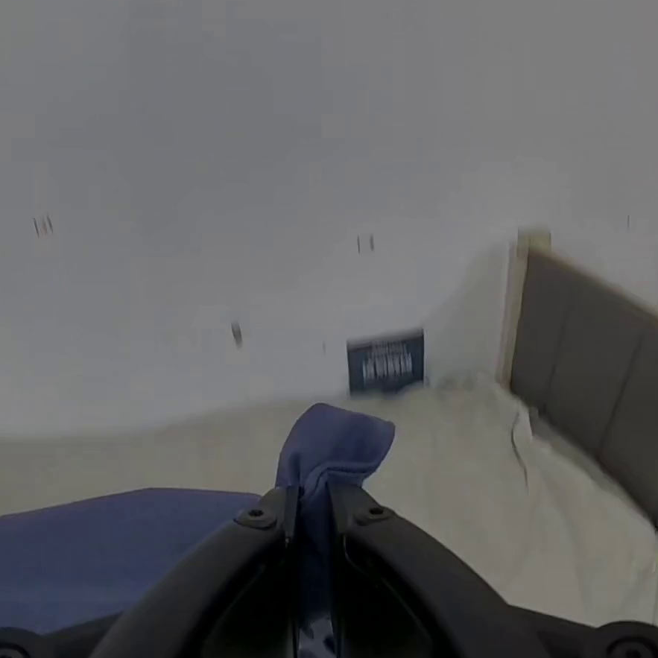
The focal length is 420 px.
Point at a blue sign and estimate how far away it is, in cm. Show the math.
Pixel: (383, 362)
Edge pixels: (348, 364), (424, 359)
Span in the image = sqrt((424 - 348)^2 + (364 - 359)^2) = 76 px
Real span ≈ 17.4 cm
Depth = focal length * real span / span in the image = 420 * 17.4 / 76 = 96.2 cm
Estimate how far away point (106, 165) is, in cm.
65.7
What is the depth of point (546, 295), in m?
0.71
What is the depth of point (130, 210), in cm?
69.5
